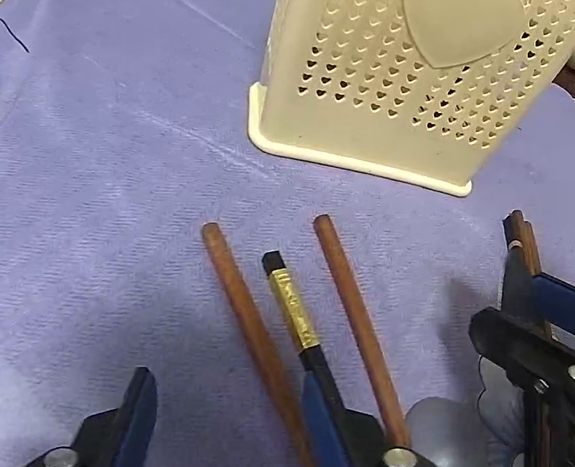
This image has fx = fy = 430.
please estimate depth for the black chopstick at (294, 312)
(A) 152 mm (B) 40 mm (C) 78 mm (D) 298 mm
A
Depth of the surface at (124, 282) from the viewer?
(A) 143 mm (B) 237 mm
A
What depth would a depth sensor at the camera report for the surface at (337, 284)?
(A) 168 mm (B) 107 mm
A
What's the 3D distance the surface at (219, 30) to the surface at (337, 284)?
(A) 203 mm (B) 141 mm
A
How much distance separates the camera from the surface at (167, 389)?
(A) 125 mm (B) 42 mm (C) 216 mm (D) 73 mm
A
